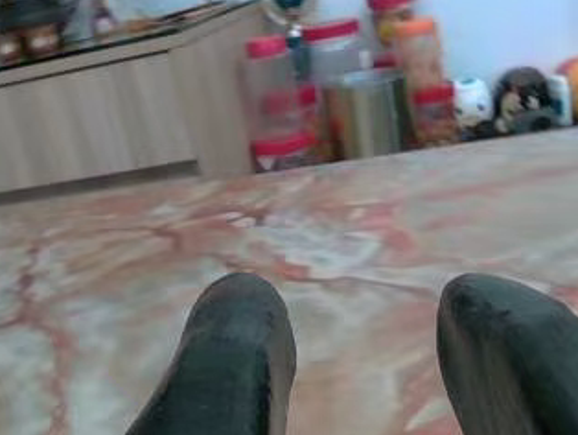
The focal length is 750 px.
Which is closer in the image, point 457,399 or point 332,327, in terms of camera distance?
point 457,399

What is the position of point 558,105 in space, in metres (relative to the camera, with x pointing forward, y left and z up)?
(1.397, -0.500, 0.206)

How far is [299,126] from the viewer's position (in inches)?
50.51

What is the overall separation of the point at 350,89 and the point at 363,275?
2.392 ft

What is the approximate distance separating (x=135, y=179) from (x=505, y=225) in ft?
2.044

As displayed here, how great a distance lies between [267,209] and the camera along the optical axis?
29.84 inches

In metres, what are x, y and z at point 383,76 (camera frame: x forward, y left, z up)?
(1.264, -0.157, 0.235)

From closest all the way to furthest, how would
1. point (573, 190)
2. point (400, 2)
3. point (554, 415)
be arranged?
point (554, 415), point (573, 190), point (400, 2)

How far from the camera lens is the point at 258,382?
0.230 feet

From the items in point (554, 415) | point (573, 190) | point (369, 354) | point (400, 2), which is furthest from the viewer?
point (400, 2)

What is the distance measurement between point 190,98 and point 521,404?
987 mm

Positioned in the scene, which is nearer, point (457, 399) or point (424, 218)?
point (457, 399)

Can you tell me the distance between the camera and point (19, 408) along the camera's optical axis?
1.518ft

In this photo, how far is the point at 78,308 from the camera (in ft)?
1.968

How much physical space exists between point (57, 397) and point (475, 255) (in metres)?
0.304

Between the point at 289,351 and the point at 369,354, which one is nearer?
the point at 289,351

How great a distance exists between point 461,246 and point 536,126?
87.5 centimetres

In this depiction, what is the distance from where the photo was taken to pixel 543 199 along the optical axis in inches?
24.43

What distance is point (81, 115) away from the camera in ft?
3.430

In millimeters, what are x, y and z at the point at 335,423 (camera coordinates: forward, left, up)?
(378, -24, -106)

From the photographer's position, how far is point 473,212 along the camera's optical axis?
0.626 meters

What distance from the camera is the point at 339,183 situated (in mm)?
793

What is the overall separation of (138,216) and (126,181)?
0.869ft
